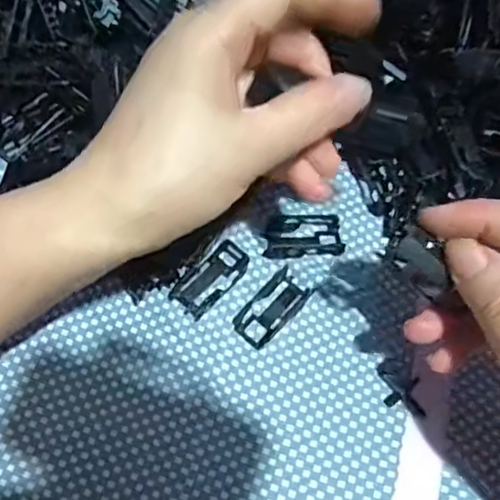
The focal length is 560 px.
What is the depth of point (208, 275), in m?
0.27
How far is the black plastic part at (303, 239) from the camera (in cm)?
28.4
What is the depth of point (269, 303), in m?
0.27
